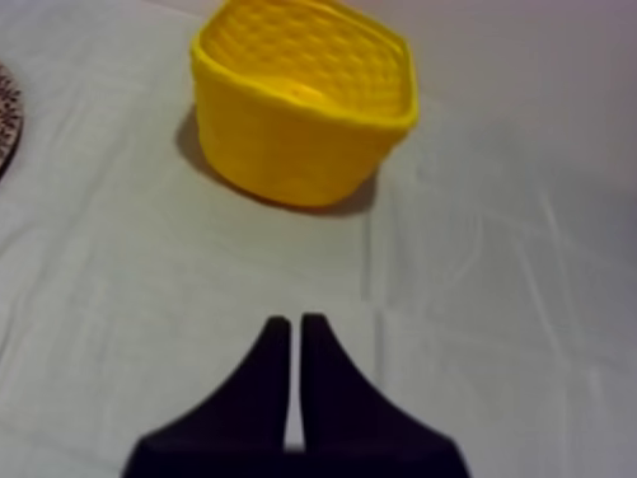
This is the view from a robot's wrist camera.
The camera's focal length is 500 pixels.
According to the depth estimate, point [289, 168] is 0.366 meters from the camera.
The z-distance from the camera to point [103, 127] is 0.389 meters.
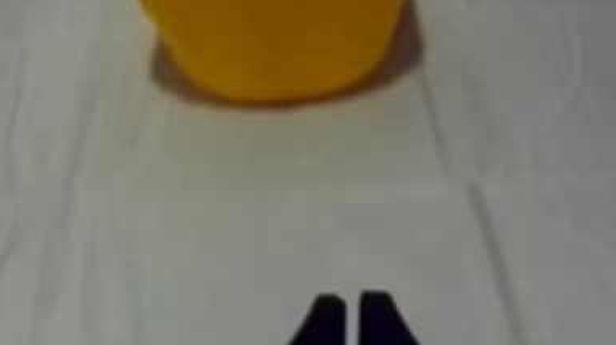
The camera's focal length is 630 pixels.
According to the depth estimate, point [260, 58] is 0.354 meters from the camera.
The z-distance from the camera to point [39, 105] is 0.404 meters.
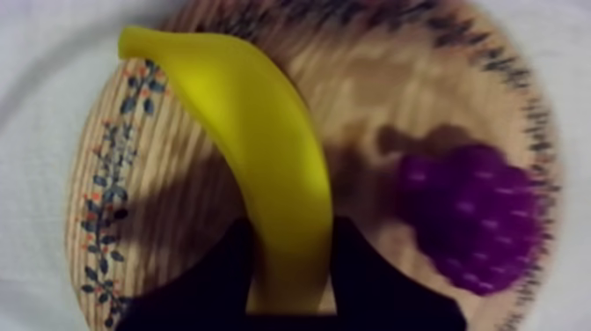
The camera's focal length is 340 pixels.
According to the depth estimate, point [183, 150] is 0.143 meters from the camera.
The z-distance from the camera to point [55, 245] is 0.141 meters.
